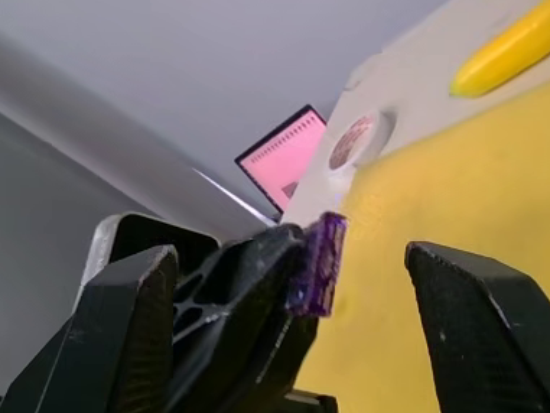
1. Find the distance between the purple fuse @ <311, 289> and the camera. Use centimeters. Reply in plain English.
The estimated depth of the purple fuse @ <311, 289> from the camera is 11.1cm.
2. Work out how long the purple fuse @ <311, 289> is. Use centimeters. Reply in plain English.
The maximum extent of the purple fuse @ <311, 289> is roughly 2.1cm.
